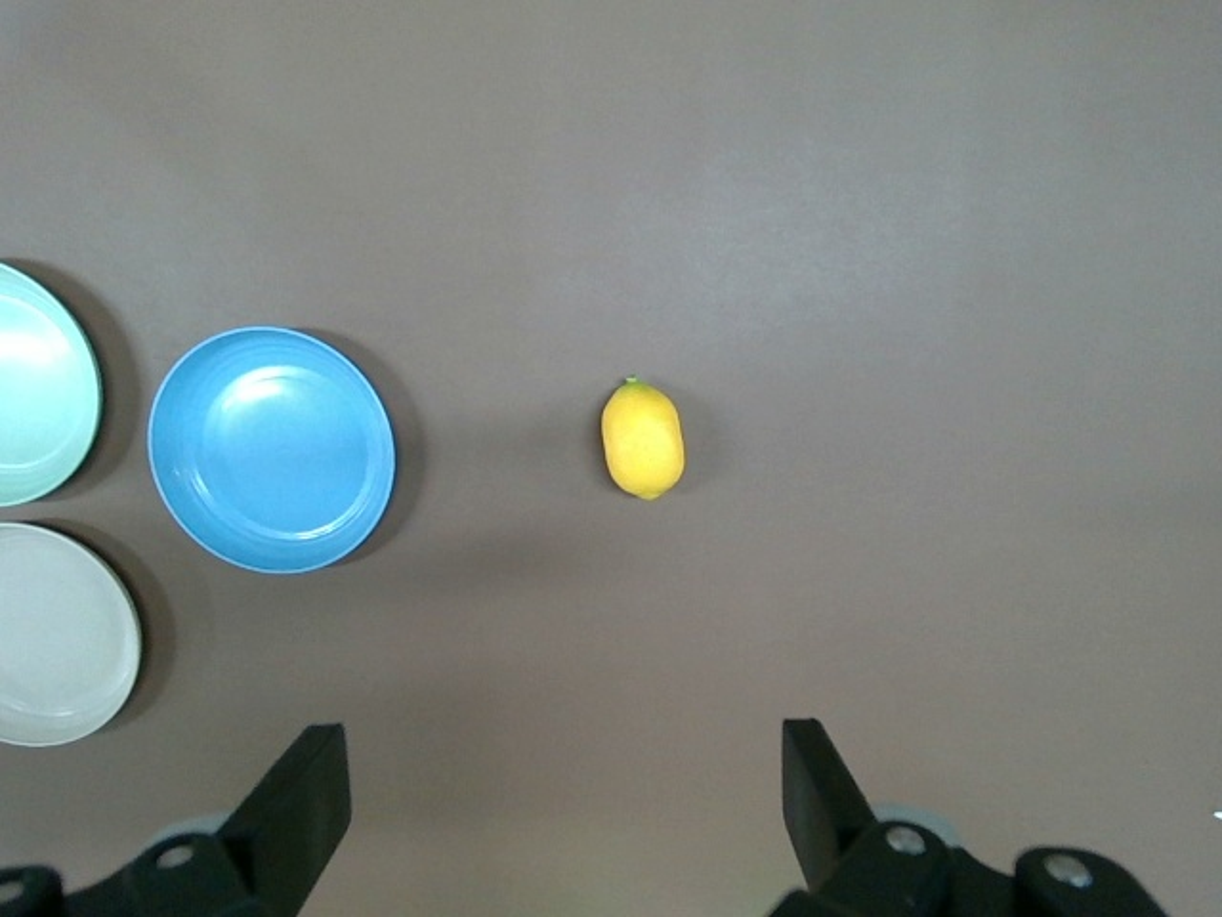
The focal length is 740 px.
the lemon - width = 6.1 centimetres
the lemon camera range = 53.1 centimetres
